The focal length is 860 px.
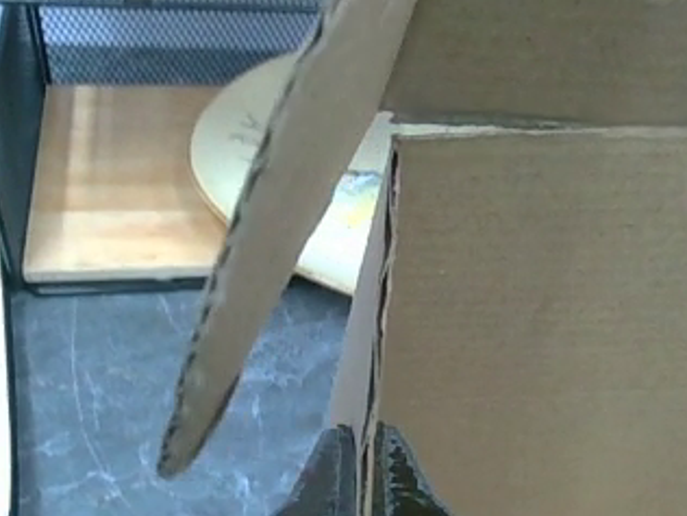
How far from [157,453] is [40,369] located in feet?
0.240

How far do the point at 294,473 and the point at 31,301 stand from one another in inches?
6.28

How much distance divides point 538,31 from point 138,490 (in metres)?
0.291

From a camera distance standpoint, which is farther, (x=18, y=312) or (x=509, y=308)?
(x=18, y=312)

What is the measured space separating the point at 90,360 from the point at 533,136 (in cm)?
31.1

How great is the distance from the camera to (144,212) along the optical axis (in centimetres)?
45.5

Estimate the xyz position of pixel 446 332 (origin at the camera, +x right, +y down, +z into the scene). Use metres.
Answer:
(0.020, 0.015, 0.167)

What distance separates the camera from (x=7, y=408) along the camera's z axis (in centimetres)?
36.0

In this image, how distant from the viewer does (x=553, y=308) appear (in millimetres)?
167

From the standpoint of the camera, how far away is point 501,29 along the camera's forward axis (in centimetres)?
12.6

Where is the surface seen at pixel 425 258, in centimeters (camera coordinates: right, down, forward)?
(1.5, 0.0, 15.3)

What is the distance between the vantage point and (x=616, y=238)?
6.18 inches

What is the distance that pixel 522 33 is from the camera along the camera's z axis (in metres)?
0.127

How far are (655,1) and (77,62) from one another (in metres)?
0.477

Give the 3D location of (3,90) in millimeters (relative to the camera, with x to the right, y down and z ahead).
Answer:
(-155, -76, 404)

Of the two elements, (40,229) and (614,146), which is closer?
(614,146)

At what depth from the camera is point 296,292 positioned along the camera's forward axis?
0.445 metres

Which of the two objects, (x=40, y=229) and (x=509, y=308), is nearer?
(x=509, y=308)

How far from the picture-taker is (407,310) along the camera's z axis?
0.161 meters

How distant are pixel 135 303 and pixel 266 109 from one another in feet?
0.457

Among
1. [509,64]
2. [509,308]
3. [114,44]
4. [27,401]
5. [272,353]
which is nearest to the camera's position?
[509,64]

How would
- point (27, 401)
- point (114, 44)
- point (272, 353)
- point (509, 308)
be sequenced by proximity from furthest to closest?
point (114, 44), point (272, 353), point (27, 401), point (509, 308)

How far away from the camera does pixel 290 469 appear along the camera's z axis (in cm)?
37.3
